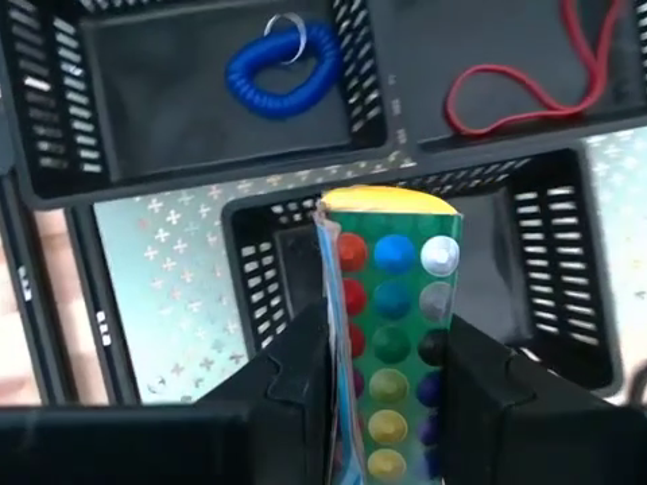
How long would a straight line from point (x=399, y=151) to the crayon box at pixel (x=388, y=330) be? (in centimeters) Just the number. 11.9
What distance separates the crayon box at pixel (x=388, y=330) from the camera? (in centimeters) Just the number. 7.7
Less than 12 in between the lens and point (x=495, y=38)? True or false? True.
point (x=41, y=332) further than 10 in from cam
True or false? True.
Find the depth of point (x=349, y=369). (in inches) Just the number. 3.1
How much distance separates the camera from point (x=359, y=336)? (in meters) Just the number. 0.078
